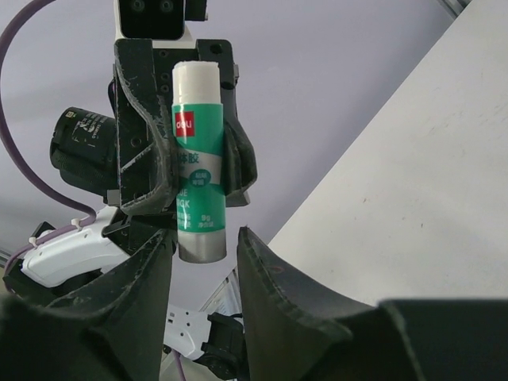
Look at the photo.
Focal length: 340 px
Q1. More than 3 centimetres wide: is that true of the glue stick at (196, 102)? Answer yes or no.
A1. No

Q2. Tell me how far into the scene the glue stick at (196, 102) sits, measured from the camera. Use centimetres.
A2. Around 12.5 centimetres

